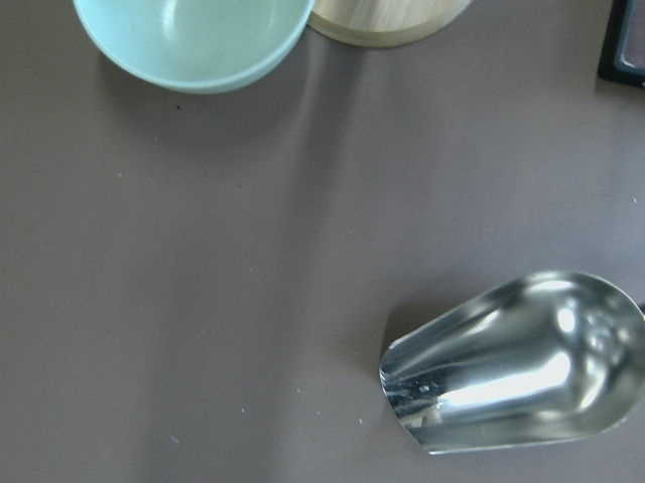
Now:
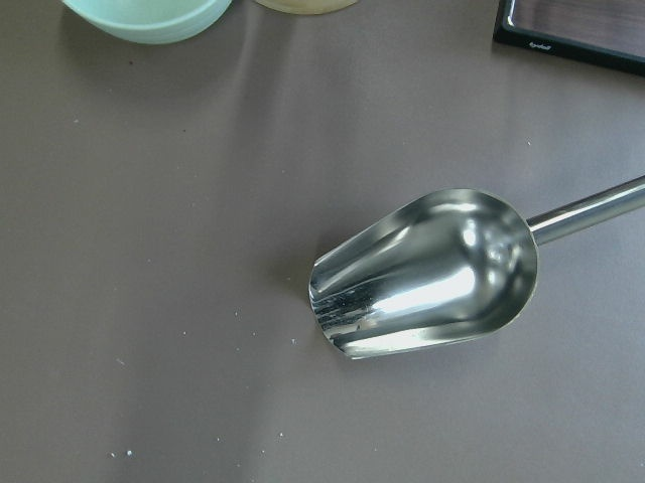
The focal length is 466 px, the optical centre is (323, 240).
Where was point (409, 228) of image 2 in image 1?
[499, 311]
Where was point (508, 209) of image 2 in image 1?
[615, 292]
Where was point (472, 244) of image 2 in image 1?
[569, 329]
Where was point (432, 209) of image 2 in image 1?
[527, 291]
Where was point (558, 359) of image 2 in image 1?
out of view
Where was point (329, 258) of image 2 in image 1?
[406, 340]
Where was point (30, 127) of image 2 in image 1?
[71, 182]
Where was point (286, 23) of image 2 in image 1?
[354, 58]
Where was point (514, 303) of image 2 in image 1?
[620, 399]
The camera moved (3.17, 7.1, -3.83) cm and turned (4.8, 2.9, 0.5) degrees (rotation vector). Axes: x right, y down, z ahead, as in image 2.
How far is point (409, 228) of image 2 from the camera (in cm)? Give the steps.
In image 1: (499, 311)
Lens distortion: small
Corrected for the turn = (499, 311) rotated by (-4.8, -2.9, -0.5) degrees = (476, 348)
Parallax in y = 348 - 228 = 120 px
Pixels from centre = 348 - 240 = 108 px
Depth = (focal length * move down - pixels from centre * move ahead) / parallax = (466 * 7.1 - 108 * (-3.83)) / 120 = (3308.6 - (-413.64)) / 120 = 3722.24 / 120 = 31.0 cm
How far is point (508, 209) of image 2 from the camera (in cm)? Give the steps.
In image 1: (615, 292)
Lens distortion: small
Corrected for the turn = (615, 292) rotated by (-4.8, -2.9, -0.5) degrees = (587, 327)
Parallax in y = 327 - 209 = 118 px
Pixels from centre = 327 - 240 = 87 px
Depth = (focal length * move down - pixels from centre * move ahead) / parallax = (466 * 7.1 - 87 * (-3.83)) / 118 = (3308.6 - (-333.21)) / 118 = 3641.81 / 118 = 30.9 cm
